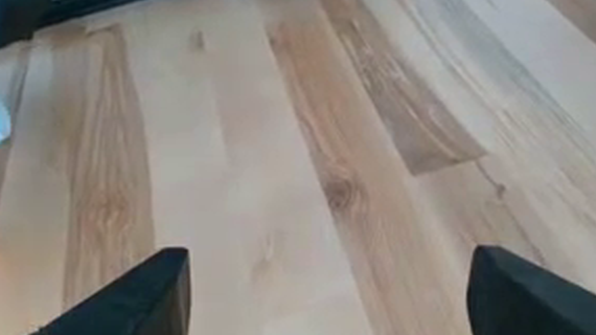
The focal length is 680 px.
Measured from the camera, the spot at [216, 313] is 12 in away.
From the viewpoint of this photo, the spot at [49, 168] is 16 in away.
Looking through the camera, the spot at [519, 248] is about 12 in away.
